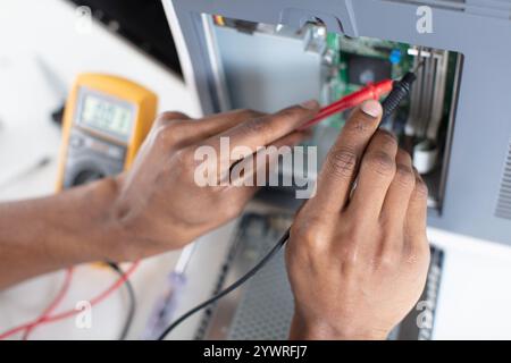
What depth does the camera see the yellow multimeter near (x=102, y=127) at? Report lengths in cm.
95.8 cm
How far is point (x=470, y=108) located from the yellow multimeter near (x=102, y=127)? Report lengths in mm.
417 mm
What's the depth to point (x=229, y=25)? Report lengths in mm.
781 mm
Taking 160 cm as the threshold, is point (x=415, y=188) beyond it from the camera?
nope
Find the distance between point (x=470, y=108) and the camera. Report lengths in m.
0.700 m
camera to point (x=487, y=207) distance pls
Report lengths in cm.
77.3 cm
